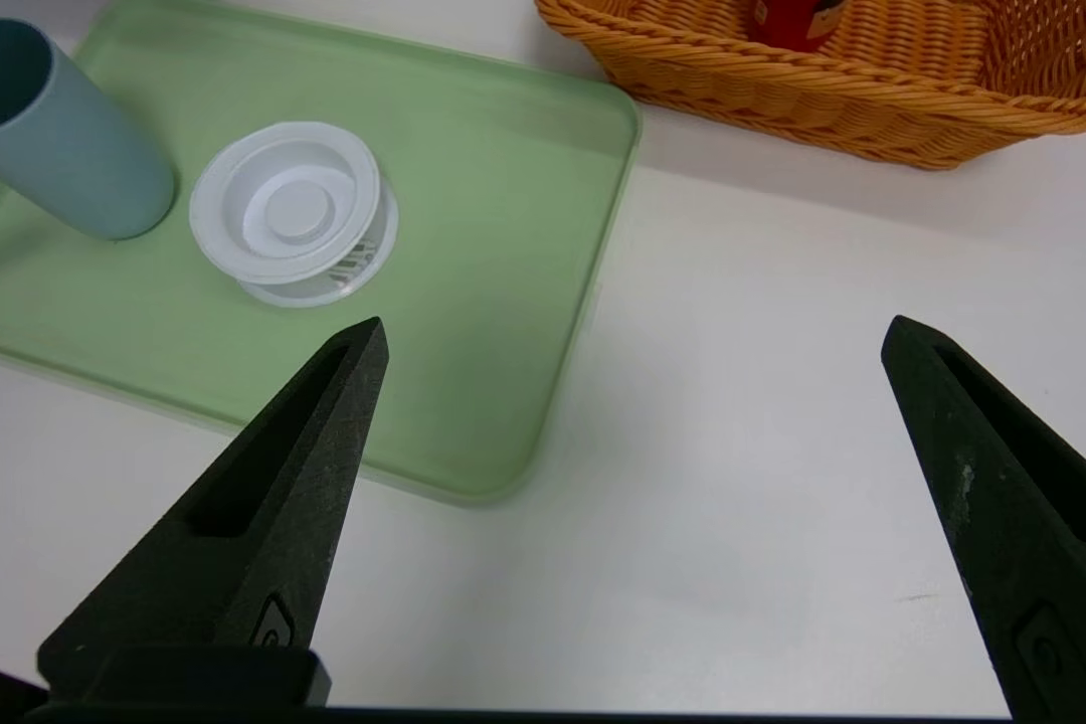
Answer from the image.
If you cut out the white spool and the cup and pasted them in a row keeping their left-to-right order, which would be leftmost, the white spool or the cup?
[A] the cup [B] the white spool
A
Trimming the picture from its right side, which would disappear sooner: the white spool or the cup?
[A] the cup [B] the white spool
B
